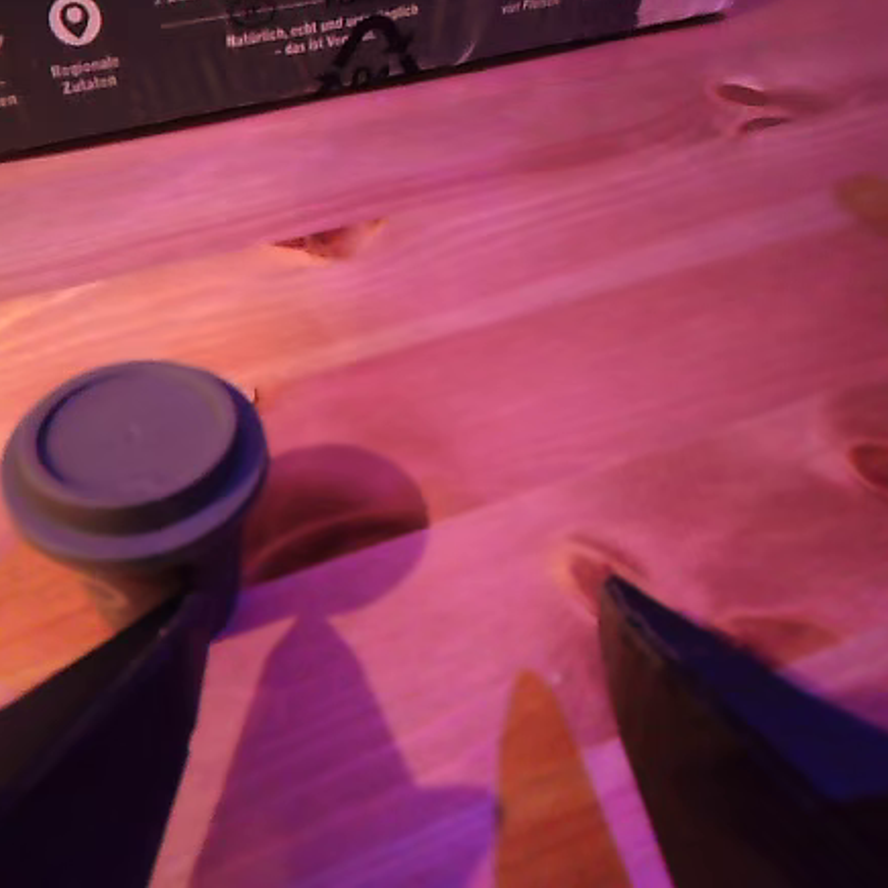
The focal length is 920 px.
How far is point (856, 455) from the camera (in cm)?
18.3
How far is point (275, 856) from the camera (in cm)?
12.9
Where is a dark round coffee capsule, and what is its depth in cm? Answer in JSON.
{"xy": [133, 475], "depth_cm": 12.2}
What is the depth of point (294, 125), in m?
0.268
